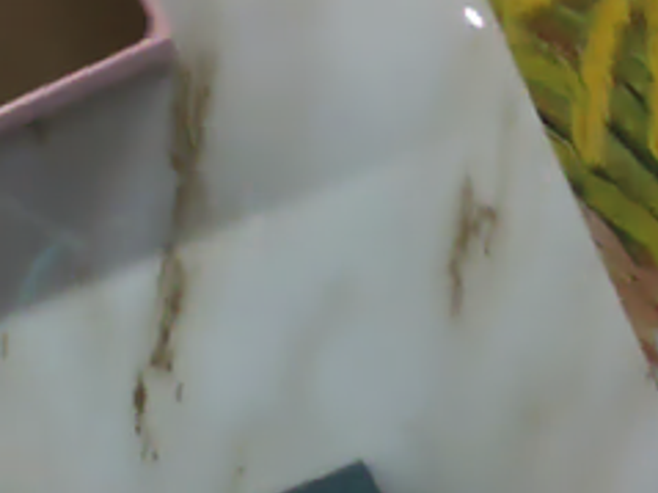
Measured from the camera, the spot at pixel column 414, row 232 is 0.399 m away.
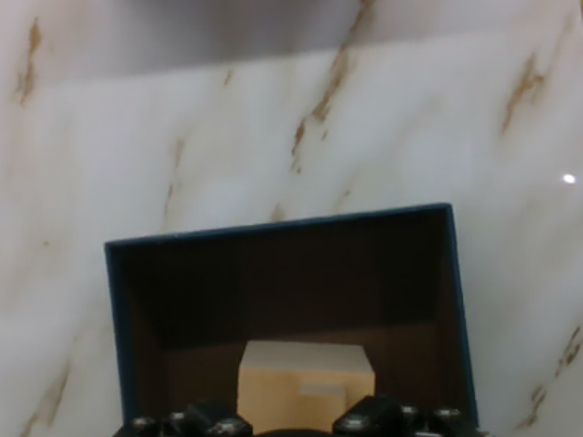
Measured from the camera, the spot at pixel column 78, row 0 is 0.345 m away.
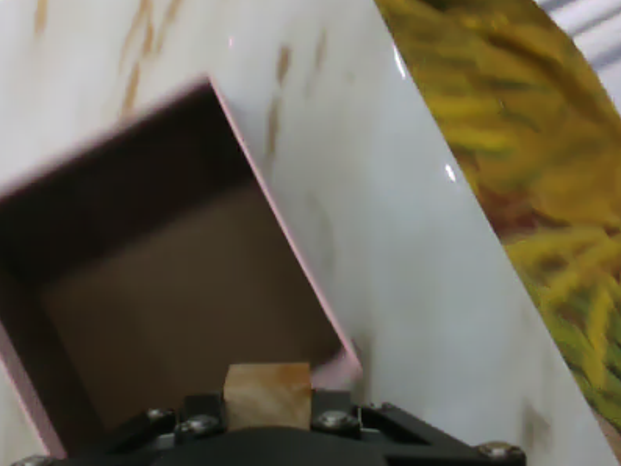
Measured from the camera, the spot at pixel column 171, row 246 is 0.384 m away.
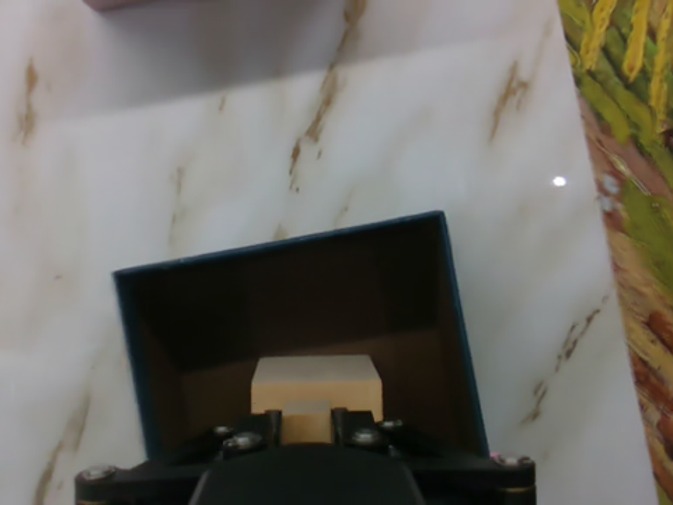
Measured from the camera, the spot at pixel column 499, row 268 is 0.344 m away.
